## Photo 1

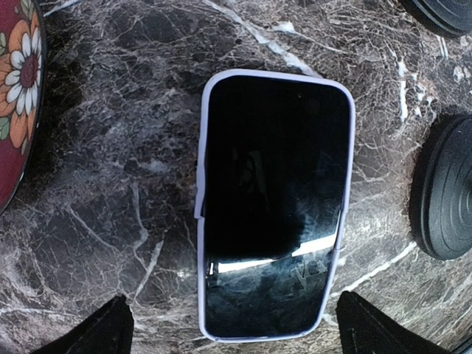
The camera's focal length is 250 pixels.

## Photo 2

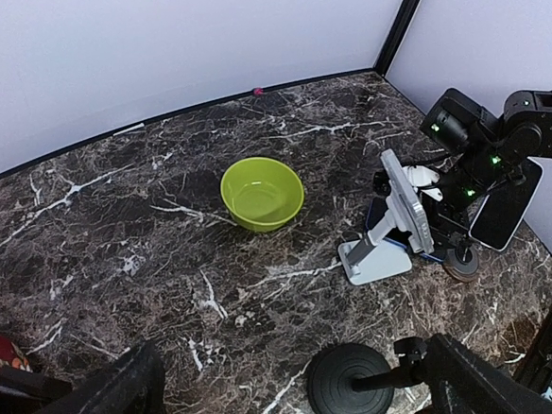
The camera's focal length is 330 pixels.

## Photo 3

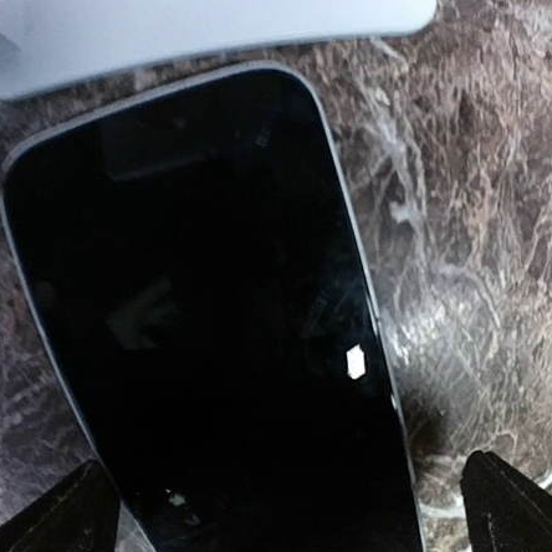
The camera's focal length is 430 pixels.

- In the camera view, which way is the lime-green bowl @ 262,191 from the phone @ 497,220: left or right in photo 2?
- left
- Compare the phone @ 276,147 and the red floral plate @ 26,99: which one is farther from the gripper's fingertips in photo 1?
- the red floral plate
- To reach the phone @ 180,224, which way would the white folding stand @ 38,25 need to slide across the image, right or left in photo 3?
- right
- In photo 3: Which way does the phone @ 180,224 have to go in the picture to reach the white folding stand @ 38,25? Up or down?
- up
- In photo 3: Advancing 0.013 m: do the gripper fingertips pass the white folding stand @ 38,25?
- no
